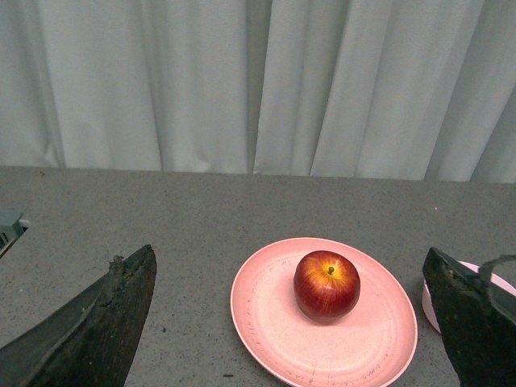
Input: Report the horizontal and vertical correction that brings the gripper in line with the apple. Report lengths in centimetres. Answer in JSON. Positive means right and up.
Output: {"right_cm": 6.9, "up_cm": -19.4}
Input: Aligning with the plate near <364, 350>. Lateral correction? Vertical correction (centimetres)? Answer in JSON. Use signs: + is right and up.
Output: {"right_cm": 11.4, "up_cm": -26.8}
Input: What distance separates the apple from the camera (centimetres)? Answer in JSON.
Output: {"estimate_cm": 36.3}
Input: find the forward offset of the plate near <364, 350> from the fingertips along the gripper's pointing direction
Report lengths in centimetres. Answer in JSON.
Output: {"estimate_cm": 15.2}
